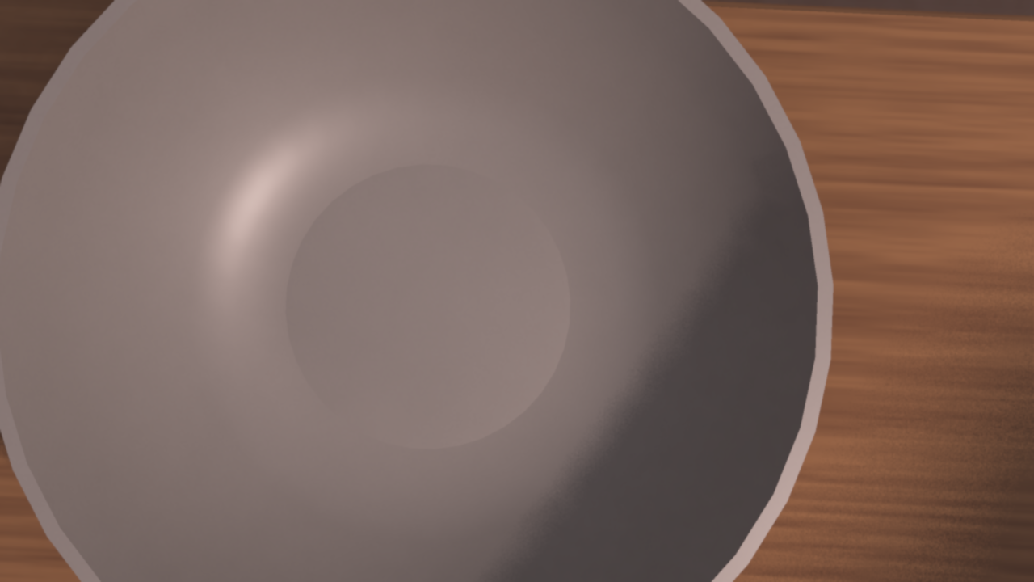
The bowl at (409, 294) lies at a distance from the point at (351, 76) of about 5.2 centimetres.
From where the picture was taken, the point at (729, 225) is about 22.4 centimetres away.
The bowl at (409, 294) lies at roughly 24.8 centimetres from the camera.
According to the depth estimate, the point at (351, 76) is 23.9 centimetres from the camera.
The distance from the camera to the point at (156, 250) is 23.3 centimetres.
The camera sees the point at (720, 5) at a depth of 25.5 centimetres.
